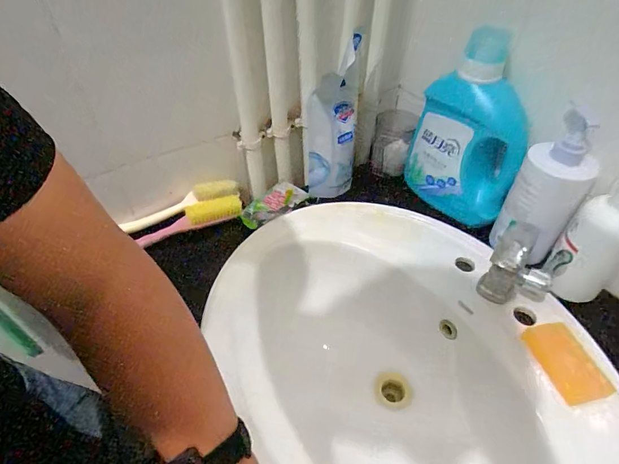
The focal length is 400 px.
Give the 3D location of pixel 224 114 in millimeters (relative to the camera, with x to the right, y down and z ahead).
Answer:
(-134, -186, 623)

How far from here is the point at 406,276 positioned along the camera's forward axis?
591mm

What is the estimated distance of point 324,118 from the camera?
2.033 feet

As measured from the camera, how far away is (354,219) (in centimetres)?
63.4

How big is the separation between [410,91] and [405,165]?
0.151 meters

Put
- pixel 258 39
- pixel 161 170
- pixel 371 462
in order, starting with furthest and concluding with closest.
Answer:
pixel 161 170, pixel 258 39, pixel 371 462

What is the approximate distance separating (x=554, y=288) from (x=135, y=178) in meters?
0.647

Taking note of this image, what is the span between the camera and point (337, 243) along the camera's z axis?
0.624 metres

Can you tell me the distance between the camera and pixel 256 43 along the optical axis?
583mm

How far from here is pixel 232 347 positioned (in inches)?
19.99

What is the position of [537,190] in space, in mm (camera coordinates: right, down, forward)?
(291, -53, 505)

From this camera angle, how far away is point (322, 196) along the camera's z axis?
0.703 metres

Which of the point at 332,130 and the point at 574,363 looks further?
the point at 332,130

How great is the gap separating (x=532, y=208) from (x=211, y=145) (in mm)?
489

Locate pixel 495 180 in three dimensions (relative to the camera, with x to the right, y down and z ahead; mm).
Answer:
(272, -75, 580)

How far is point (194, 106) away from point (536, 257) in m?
0.556

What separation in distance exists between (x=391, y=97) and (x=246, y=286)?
48.2cm

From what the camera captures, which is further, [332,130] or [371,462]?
[332,130]

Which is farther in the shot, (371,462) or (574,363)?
(371,462)

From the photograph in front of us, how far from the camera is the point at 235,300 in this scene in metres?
0.541

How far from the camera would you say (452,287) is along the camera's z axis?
560 millimetres

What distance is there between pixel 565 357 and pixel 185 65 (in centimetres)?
63.0

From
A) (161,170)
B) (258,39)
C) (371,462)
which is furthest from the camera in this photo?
(161,170)
